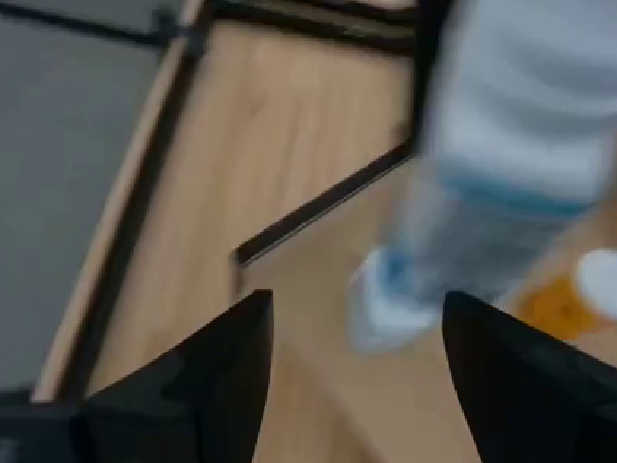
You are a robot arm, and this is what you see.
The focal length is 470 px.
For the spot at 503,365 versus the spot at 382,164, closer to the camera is the spot at 503,365.
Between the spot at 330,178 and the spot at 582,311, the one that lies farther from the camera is the spot at 330,178.
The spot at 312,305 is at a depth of 31.5cm.
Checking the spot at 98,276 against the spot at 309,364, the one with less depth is the spot at 309,364.
